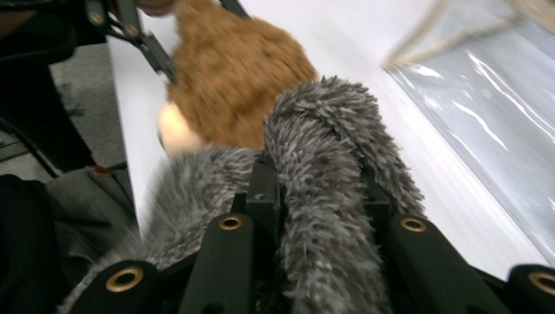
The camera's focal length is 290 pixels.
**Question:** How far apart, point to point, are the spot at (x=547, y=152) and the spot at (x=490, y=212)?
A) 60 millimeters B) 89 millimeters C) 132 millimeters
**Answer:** B

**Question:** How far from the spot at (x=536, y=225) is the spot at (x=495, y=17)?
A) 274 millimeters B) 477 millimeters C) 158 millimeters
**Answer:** A

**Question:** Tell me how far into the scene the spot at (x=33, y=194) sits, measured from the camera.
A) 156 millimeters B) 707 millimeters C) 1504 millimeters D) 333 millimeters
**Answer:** D

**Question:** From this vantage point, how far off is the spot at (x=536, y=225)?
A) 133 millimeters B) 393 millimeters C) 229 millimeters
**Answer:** C

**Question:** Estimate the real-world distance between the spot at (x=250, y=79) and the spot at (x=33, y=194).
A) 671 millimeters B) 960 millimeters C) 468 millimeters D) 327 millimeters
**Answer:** D

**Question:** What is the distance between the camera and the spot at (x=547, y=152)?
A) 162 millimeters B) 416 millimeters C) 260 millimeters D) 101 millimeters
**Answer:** C

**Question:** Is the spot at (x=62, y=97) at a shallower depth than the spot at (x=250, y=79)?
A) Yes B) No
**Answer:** B

